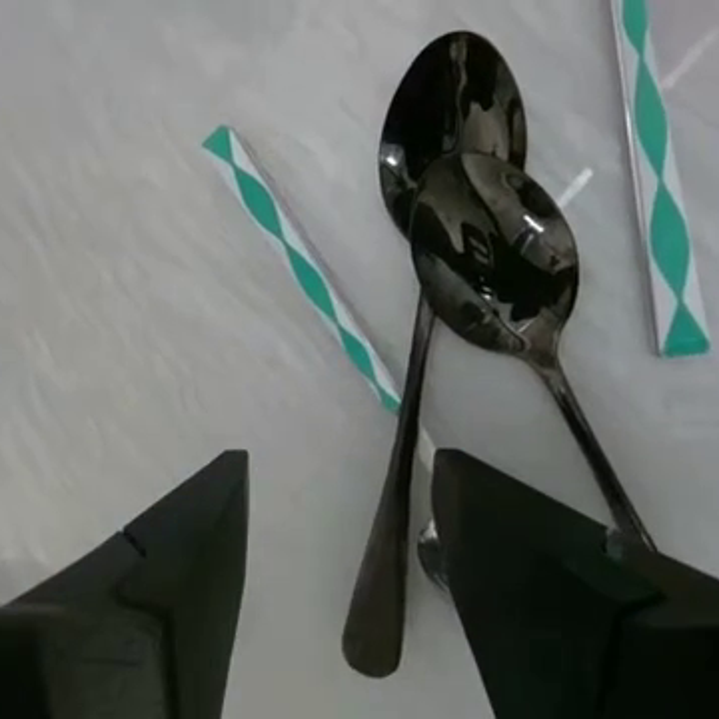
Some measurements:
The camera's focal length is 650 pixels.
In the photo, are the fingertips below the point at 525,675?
No.
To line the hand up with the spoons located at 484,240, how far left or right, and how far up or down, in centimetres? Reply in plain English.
The in-plane displacement between the gripper axis and the spoons located at 484,240 amounts to 4.2 cm to the right and 2.7 cm up.
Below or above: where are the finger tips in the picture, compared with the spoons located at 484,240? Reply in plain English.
The finger tips appear below the spoons located at 484,240 in the picture.
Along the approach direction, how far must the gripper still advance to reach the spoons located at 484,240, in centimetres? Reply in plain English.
The approach depth from the fingertips to the spoons located at 484,240 is about 6.9 cm.
